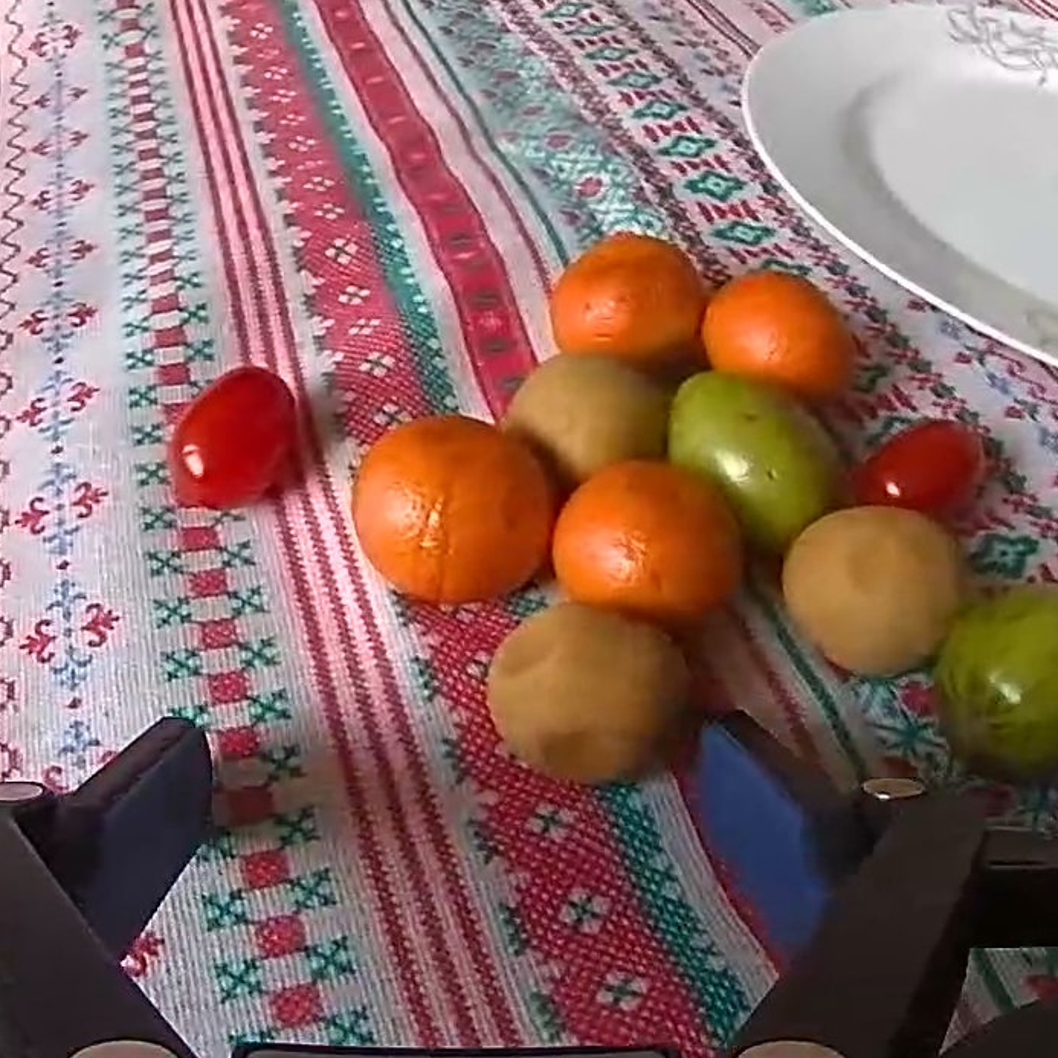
Prompt: If every pixel's y is replaced by the image height minus y, which side of the tomato @ (232, 438) does the green fruit @ (1031, 674) land on, right or left?
Response: right

Prompt: Turn this picture through a full turn: is the green fruit @ (1031, 674) then on the left or right of it?
Response: right

Prompt: Which way, left or right, should the tomato @ (232, 438) be pushed, as seen from the camera, to bring it to the middle of the picture?
Response: right

